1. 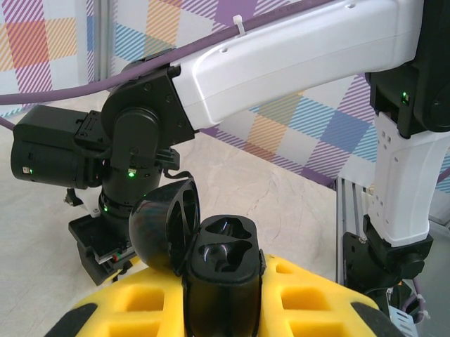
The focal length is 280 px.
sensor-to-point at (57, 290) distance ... 0.339m
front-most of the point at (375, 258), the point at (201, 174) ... the point at (375, 258)
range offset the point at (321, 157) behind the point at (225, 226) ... 0.628m
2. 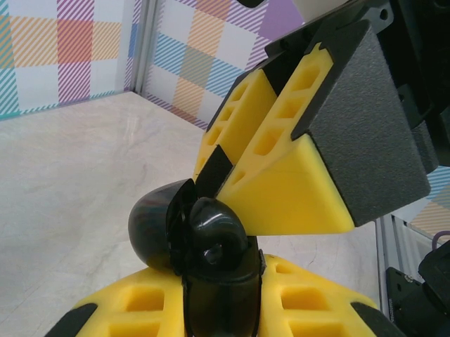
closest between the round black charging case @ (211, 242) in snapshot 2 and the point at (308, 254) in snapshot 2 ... the round black charging case @ (211, 242) in snapshot 2
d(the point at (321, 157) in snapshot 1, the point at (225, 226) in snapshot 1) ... 0.684m
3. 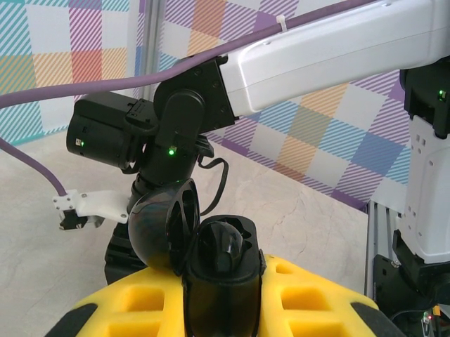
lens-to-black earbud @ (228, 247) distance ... 0.072m
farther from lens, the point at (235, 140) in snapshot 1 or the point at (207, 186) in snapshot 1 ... the point at (235, 140) in snapshot 1
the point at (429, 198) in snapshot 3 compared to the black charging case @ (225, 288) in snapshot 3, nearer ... the black charging case @ (225, 288) in snapshot 3
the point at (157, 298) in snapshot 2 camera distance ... 0.067m
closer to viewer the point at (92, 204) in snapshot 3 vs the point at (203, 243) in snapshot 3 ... the point at (203, 243) in snapshot 3
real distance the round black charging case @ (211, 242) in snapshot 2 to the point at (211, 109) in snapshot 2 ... 0.727m
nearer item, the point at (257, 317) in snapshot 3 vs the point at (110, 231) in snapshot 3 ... the point at (257, 317) in snapshot 3
